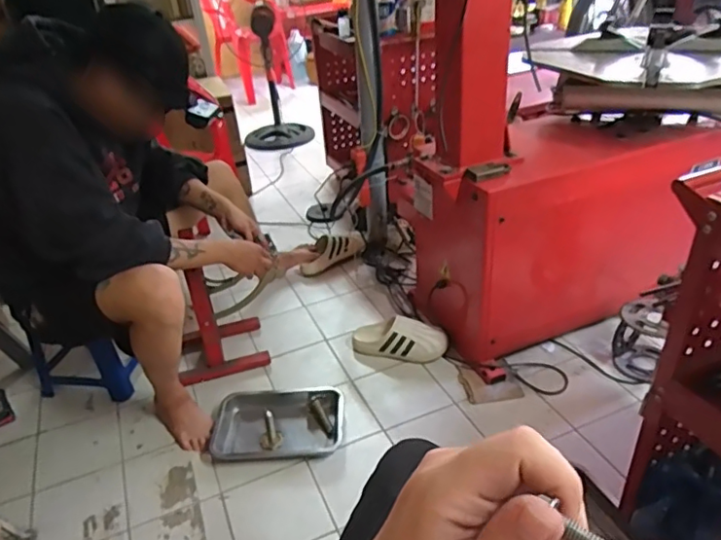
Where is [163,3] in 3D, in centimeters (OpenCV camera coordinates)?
(-78.6, -106.2, 226.3)

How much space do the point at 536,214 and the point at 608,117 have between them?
0.302m

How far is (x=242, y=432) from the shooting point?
1.317 metres

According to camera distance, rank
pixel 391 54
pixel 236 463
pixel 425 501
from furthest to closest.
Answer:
pixel 391 54 > pixel 236 463 > pixel 425 501

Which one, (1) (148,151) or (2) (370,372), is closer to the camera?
(1) (148,151)

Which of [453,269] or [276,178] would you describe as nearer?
[453,269]

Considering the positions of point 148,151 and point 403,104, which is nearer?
point 148,151

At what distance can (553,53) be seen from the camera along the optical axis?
1415 mm

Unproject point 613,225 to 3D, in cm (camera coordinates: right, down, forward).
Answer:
(66.2, -11.6, 147.1)

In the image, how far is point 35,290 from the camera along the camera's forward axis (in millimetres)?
1131

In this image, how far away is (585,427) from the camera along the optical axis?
4.163 ft

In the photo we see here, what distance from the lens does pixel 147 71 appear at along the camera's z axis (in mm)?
1126

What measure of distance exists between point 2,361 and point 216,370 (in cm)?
64.6

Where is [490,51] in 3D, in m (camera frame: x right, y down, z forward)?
(0.260, -0.435, 1.135)

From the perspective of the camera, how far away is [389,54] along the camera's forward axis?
173.3 cm

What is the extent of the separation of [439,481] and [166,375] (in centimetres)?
110.8

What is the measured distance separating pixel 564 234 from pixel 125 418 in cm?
126.5

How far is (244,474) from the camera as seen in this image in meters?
1.217

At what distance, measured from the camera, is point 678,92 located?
1263mm

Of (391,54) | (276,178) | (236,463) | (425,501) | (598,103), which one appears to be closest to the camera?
(425,501)

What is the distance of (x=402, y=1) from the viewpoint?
173.0cm

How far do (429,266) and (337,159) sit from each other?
1.097 meters

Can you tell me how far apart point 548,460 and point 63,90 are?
3.642ft
